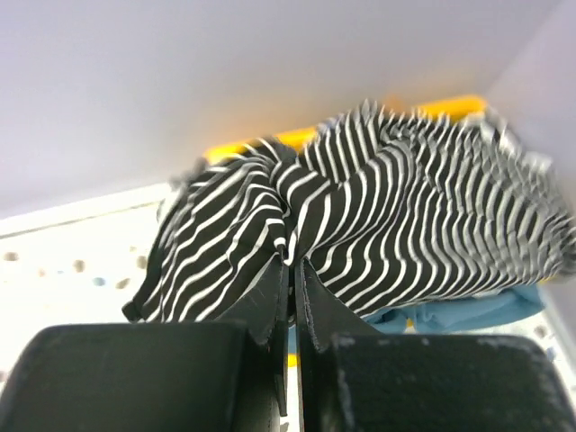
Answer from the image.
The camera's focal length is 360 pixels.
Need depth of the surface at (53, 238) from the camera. Roughly 41.5 cm from the viewpoint.
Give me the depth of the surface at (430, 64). Around 40.8 cm.
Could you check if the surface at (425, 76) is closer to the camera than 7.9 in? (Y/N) N
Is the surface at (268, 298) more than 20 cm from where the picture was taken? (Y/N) N
